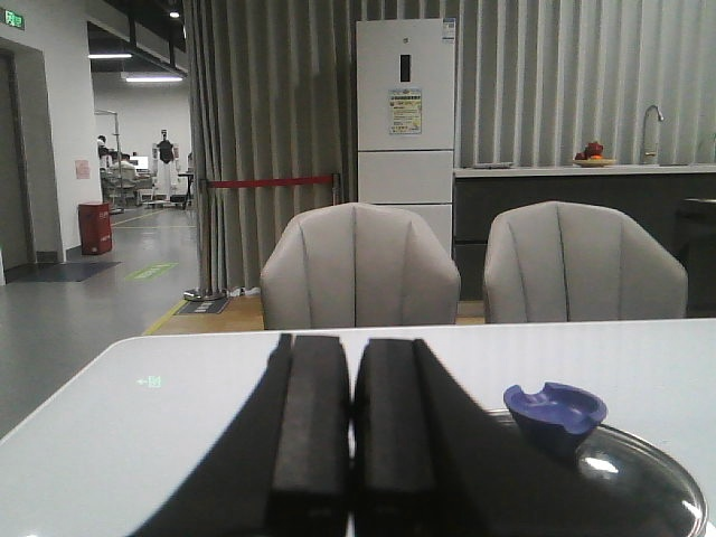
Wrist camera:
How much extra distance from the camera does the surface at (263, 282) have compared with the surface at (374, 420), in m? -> Around 1.196 metres.
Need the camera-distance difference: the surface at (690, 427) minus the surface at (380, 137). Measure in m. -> Around -2.677 metres.
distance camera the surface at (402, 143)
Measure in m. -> Around 3.258 metres.
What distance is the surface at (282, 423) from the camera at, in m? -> Around 0.086 metres.
